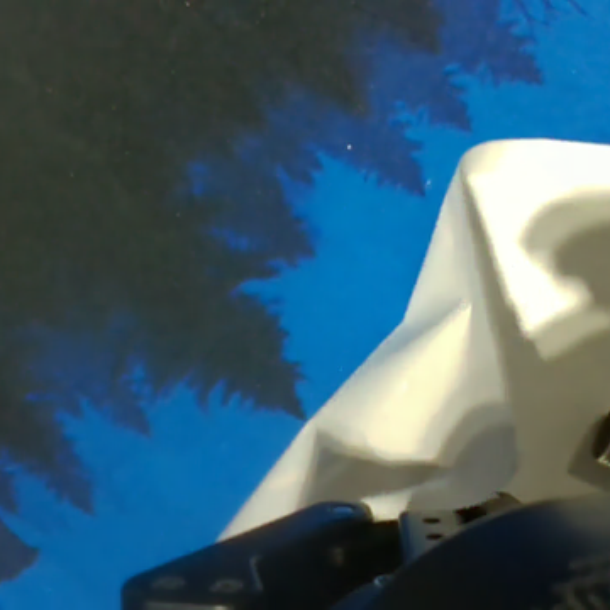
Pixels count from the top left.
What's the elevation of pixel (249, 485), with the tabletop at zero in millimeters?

Its height is 0 millimeters.

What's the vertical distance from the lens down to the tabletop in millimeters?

The camera is at 257 millimeters.

